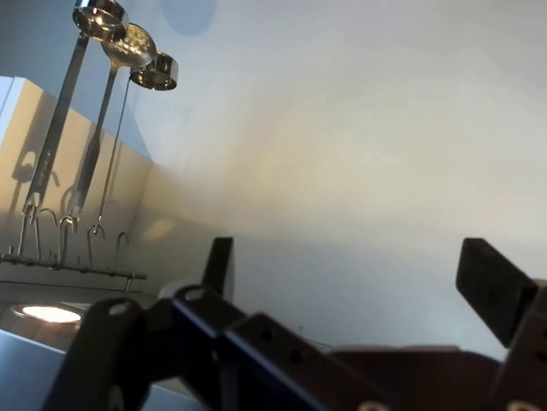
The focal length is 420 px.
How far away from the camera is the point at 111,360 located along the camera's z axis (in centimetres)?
8.9

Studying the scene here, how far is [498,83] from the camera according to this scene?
73.4cm

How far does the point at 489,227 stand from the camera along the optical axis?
68.1cm

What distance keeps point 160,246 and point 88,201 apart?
0.21m

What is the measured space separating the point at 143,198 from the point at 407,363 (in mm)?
809

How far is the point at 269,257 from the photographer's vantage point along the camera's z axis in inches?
29.64

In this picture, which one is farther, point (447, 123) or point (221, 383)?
point (447, 123)

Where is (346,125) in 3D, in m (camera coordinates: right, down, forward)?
(0.135, -0.148, 0.783)

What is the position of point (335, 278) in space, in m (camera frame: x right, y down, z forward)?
(0.106, 0.125, 0.718)

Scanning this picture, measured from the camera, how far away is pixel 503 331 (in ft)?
0.43

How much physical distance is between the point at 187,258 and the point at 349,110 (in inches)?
16.30

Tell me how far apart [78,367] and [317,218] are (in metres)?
0.67

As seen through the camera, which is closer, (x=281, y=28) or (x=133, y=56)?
(x=133, y=56)

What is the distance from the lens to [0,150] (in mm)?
529

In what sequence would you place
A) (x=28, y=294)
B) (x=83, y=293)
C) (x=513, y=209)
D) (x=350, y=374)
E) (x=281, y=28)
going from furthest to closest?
(x=281, y=28), (x=513, y=209), (x=83, y=293), (x=28, y=294), (x=350, y=374)

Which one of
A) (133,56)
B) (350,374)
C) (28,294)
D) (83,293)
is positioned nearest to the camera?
(350,374)

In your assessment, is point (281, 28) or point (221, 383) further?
point (281, 28)

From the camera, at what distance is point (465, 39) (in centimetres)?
76.9

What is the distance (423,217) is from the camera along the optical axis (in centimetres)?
70.9

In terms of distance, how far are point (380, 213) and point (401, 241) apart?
0.191 ft

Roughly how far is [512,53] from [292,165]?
430 millimetres

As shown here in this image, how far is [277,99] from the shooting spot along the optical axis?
834 millimetres

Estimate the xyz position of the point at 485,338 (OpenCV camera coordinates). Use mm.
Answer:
(323, 203, 644)
